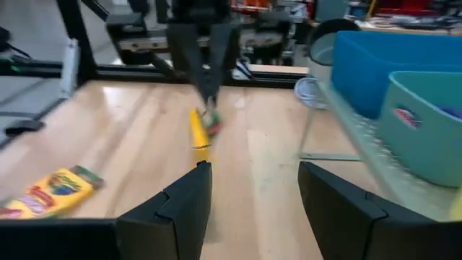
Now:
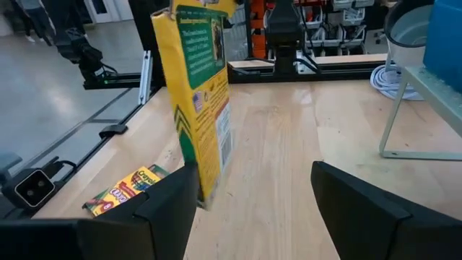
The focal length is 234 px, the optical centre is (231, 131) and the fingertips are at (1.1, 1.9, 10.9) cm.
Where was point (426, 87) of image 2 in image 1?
[330, 100]
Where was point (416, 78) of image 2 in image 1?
[324, 92]
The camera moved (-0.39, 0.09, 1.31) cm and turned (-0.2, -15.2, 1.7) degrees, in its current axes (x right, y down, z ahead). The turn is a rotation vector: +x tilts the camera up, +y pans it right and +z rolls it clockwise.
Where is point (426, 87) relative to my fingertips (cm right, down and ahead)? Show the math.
In image 1: (330, 100)
Lens distortion: small, but there's too little parallax to triangulate reliably
Depth by eye ≈ 24.2 cm
Right of the camera ≈ 20.4 cm
Down from the camera ≈ -4.6 cm
Offset = (right, down, depth) − fingertips = (20.4, -4.6, 24.2) − (1.1, 1.9, 10.9) = (19.3, -6.5, 13.3) cm
Would closing now pinch that exact spot? no
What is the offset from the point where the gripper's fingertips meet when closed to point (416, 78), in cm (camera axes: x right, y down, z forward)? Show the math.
In image 1: (324, 92)
Lens distortion: small, but there's too little parallax to triangulate reliably
Depth by eye ≈ 26.1 cm
Right of the camera ≈ 20.9 cm
Down from the camera ≈ -6.0 cm
Offset = (right, down, depth) − fingertips = (20.9, -6.0, 26.1) − (1.1, 1.9, 10.9) = (19.8, -7.9, 15.2) cm
Would closing now pinch that exact spot? no
